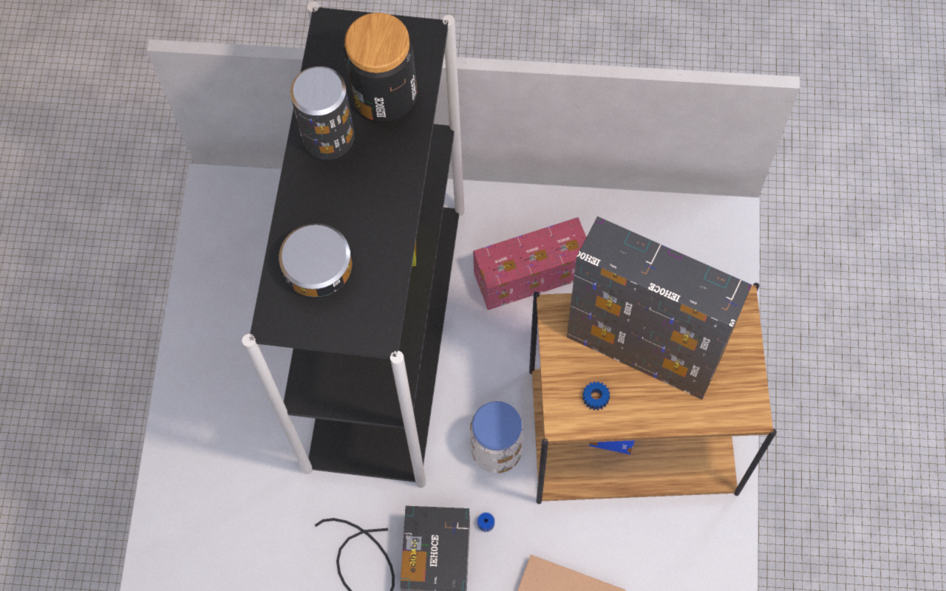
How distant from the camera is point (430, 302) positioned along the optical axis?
2.418m

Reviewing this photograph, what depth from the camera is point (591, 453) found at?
7.606 ft

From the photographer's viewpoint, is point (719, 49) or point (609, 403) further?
point (719, 49)

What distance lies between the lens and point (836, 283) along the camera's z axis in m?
3.272

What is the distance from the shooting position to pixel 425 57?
1.921 m

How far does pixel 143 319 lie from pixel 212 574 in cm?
111.0

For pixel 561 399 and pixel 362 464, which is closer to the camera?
pixel 561 399

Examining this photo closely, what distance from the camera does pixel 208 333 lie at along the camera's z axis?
2.416 m

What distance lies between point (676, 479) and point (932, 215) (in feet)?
4.362

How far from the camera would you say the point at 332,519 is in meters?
2.295

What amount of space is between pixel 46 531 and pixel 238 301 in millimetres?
958

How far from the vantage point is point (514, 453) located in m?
2.244

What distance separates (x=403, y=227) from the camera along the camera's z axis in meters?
1.833

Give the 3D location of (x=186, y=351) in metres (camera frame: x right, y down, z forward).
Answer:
(-0.460, 0.090, 2.405)

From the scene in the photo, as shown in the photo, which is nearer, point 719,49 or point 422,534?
point 422,534

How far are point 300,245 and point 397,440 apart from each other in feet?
2.041

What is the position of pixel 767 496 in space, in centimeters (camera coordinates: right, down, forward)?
(61.0, 41.5, 309.9)
